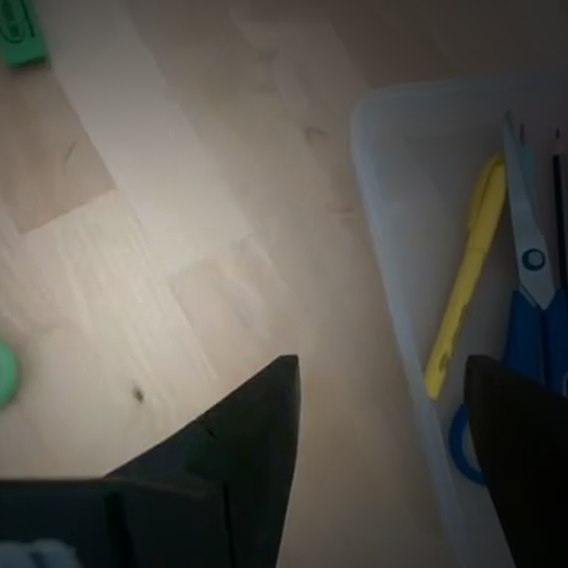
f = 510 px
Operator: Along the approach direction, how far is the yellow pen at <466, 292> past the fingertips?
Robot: Something like 5.1 in.
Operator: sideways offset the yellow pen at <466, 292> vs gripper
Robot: Best guess: 2.1 in right.
